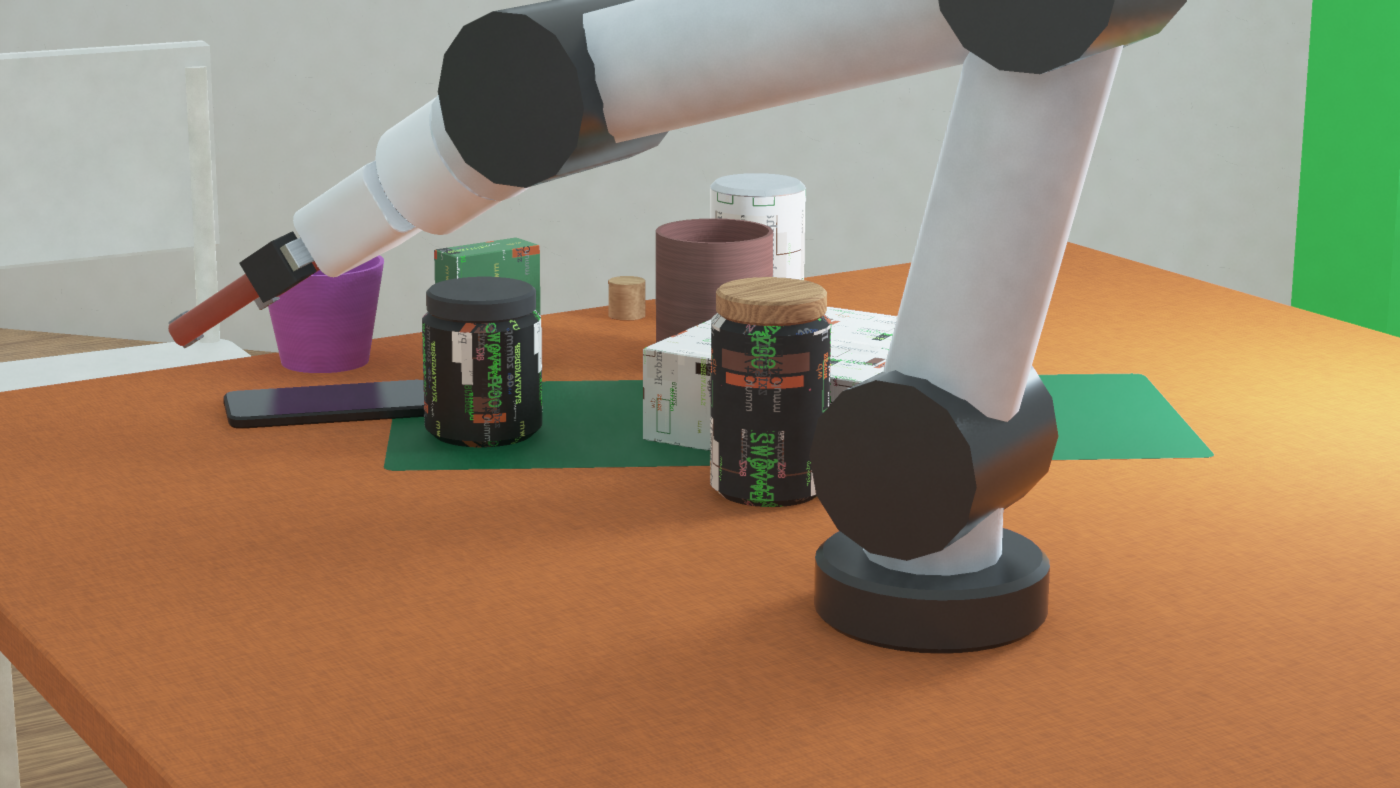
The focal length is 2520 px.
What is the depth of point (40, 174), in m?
3.139
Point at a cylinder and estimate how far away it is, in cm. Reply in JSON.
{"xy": [626, 298], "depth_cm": 197.5}
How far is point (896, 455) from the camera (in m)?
1.295
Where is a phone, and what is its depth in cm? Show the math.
Position in the image: (324, 404)
Opposite edges: (225, 410), (423, 398)
Size in pixels = √((423 - 225)² + (410 - 398)²) = 198 px
Physical size ≈ 13.5 cm
Distance from the camera = focal length × physical size / size in pixels = 2520 × 13.5 / 198 = 171.8 cm
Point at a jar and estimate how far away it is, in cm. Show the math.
Position in the image: (767, 388)
Opposite edges: (769, 506), (771, 277)
Size in pixels = √((771 - 769)² + (506 - 277)²) = 229 px
Physical size ≈ 14.0 cm
Distance from the camera = focal length × physical size / size in pixels = 2520 × 14.0 / 229 = 154.1 cm
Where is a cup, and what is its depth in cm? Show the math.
Position in the image: (328, 320)
Opposite edges: (275, 333), (376, 310)
Size in pixels = √((376 - 275)² + (333 - 310)²) = 104 px
Physical size ≈ 7.5 cm
Distance from the camera = focal length × physical size / size in pixels = 2520 × 7.5 / 104 = 181.7 cm
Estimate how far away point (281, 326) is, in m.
1.824
